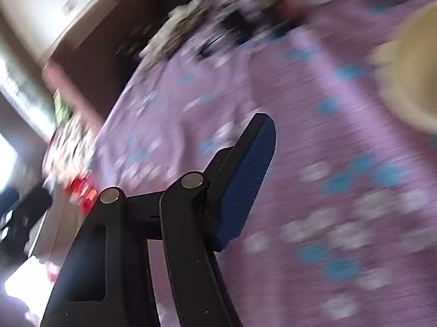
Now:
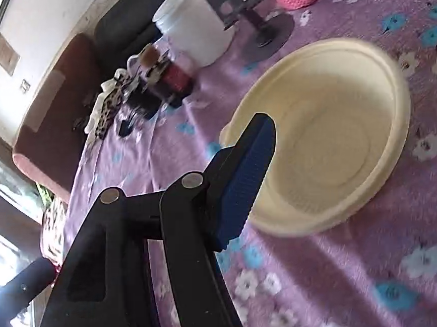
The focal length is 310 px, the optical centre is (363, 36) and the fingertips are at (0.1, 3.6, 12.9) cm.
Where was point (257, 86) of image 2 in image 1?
[419, 16]
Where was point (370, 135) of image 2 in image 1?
out of view
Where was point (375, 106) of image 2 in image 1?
out of view
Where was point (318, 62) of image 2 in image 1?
out of view
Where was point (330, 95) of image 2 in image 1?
out of view
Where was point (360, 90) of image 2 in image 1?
out of view
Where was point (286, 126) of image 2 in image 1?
[436, 56]
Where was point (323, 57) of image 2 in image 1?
out of view
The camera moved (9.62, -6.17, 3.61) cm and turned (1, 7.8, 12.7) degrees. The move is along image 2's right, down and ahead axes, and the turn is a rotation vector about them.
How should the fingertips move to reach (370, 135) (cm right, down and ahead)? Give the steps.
In image 1: out of view, so can't triangulate
Depth: about 21.7 cm
Right of the camera: about 0.5 cm
Down from the camera: about 7.2 cm
From the fingertips = (right, down, depth) - fingertips = (0.5, 7.2, 21.7) - (0.1, 3.6, 12.9) = (0.4, 3.6, 8.8) cm
Between the fingers? no
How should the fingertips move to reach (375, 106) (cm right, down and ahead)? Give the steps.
In image 1: out of view, so can't triangulate
Depth: about 22.5 cm
Right of the camera = (x - centre x) * depth / focal length = (375 - 363) * 22.5 / 310 = 0.9 cm
Down from the camera = (y - centre y) * depth / focal length = (106 - 36) * 22.5 / 310 = 5.1 cm
From the fingertips = (right, down, depth) - fingertips = (0.9, 5.1, 22.5) - (0.1, 3.6, 12.9) = (0.8, 1.5, 9.6) cm
Between the fingers? no
